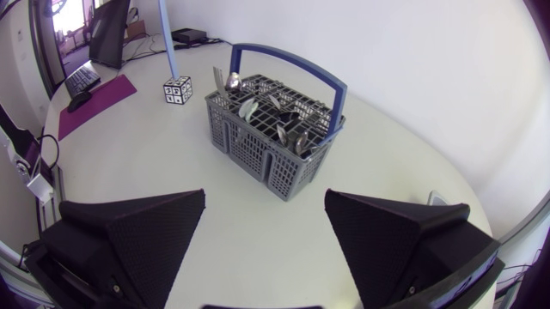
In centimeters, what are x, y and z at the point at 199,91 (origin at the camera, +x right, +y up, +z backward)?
(-20.9, 16.5, -56.6)

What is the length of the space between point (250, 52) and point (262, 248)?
32.28 inches

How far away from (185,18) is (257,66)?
834 mm

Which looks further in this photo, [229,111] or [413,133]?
[413,133]

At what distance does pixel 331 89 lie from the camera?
25.68 inches

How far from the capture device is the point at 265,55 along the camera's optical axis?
82.2 centimetres

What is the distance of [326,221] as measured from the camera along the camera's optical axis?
316 mm

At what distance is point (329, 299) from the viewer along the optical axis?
0.712 feet

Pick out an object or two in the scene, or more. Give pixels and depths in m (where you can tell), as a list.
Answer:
- cube (179, 90): 0.477 m
- basket (275, 129)

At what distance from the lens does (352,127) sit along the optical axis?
51.3cm

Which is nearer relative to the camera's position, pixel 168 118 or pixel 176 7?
pixel 168 118

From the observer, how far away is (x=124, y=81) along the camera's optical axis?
0.60 m

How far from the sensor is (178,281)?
0.22 m

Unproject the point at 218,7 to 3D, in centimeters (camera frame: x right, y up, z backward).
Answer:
(-25.6, 72.9, -82.6)

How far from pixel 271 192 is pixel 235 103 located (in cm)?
17.2

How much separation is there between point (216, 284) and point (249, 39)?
92.9 centimetres

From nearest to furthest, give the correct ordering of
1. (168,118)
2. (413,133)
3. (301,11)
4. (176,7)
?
(168,118)
(413,133)
(301,11)
(176,7)

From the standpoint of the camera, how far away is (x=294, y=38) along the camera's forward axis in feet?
2.25
